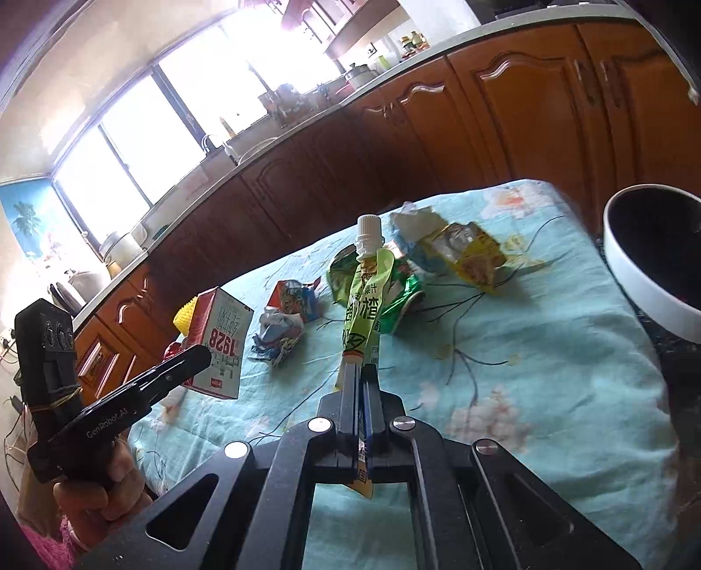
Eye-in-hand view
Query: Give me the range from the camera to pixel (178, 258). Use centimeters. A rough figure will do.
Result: 132 centimeters
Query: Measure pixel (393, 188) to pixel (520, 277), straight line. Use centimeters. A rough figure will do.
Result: 148 centimeters
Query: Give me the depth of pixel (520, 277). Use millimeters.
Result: 209 millimeters
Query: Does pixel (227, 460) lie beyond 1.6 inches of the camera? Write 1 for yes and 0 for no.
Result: 1
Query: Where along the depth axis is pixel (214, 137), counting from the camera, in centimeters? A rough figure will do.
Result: 149 centimeters
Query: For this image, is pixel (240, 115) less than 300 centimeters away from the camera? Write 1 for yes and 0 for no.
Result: 1
